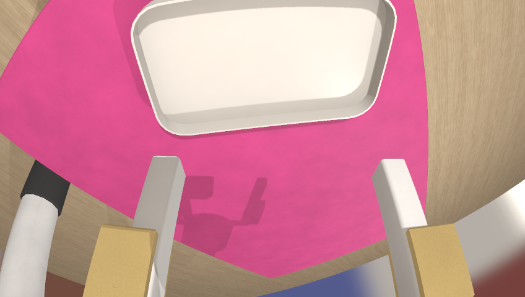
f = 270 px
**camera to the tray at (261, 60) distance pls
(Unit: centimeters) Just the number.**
26.7

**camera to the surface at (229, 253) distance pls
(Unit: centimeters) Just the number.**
63.3

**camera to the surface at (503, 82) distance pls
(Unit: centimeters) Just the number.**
140.8

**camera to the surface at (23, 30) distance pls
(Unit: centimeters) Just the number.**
78.2

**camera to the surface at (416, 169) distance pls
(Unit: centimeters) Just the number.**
47.8

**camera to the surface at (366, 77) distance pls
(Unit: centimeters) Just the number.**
29.8

